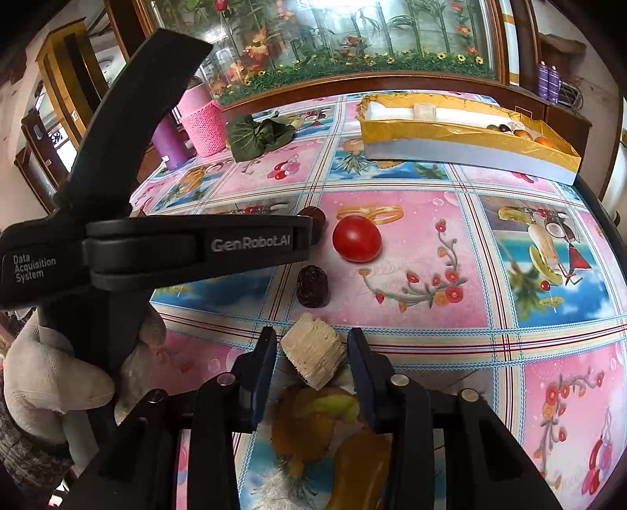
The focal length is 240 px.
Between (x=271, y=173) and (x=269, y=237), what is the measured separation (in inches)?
8.64

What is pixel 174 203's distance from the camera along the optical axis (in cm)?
30.7

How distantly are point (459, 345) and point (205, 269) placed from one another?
12.6 cm

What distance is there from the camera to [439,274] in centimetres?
13.8

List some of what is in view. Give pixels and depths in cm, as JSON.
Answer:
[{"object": "tabletop", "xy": [490, 314], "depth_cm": 11.2}, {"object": "dark date", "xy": [312, 286], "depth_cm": 14.0}]

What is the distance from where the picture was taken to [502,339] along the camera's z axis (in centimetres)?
10.0

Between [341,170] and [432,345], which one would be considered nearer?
[432,345]

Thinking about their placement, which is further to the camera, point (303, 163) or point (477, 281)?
point (303, 163)

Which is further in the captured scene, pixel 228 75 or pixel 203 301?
pixel 228 75

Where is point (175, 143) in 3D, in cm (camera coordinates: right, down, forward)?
(-29.0, -27.6, 40.9)

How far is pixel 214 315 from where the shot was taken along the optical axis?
0.532ft

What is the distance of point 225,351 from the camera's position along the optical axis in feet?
0.47

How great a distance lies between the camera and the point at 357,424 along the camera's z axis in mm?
99

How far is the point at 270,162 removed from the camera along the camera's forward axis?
29.7cm

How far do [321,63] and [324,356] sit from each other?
4.336 ft

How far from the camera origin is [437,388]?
0.323 ft

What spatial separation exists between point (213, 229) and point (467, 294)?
0.14 meters

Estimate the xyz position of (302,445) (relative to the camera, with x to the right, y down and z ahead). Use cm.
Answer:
(-0.4, 8.7, 9.7)
